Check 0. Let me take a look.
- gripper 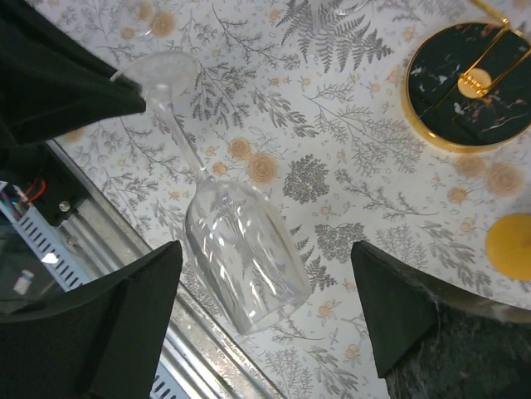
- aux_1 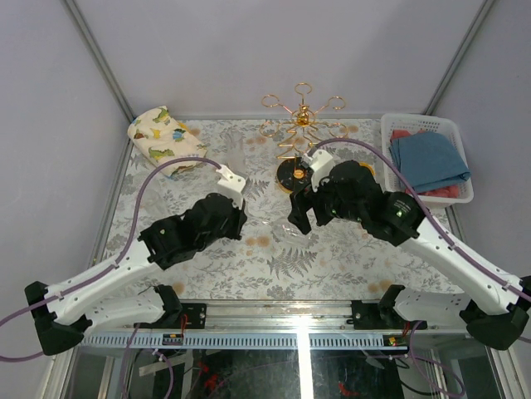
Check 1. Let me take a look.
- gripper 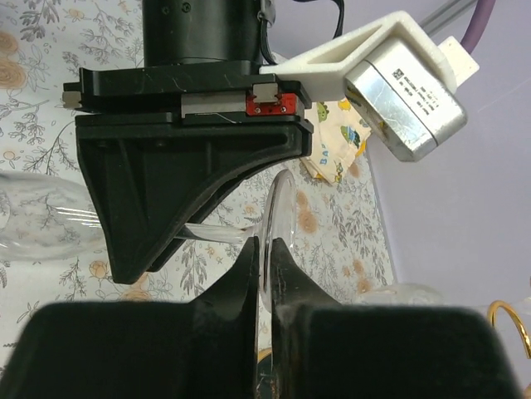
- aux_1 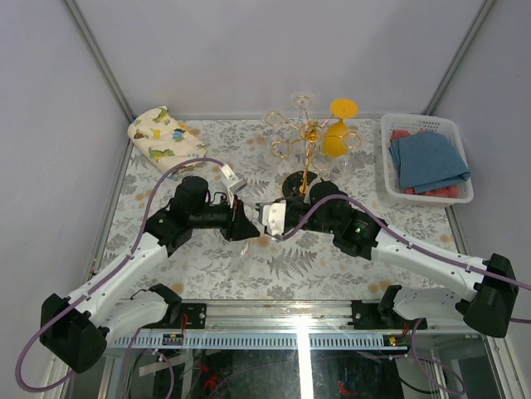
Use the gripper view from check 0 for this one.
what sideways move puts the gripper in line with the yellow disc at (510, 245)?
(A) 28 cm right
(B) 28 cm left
A

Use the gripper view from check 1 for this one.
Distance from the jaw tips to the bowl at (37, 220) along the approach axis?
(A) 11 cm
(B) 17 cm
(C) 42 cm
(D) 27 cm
A

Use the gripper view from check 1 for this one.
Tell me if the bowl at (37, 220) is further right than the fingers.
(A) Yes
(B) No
B

